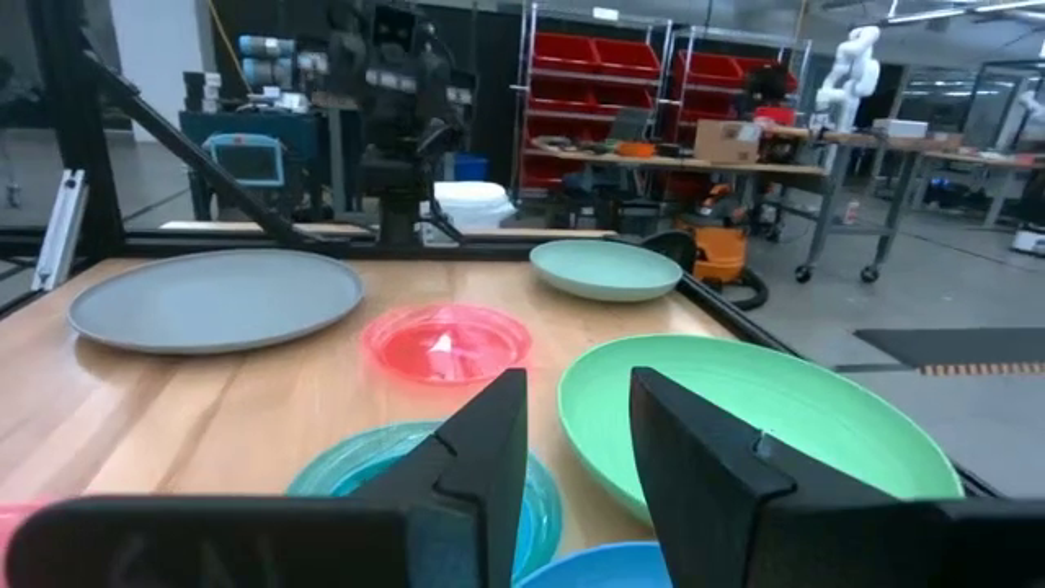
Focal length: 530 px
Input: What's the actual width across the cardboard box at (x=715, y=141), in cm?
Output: 25.0
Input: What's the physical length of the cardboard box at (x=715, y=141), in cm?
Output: 39.3
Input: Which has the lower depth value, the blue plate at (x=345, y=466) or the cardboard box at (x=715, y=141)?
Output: blue plate
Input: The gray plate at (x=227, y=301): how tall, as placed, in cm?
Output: 2.0
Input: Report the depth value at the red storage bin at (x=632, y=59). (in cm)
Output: 445.5
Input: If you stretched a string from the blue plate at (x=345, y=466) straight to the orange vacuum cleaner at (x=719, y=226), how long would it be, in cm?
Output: 326.4
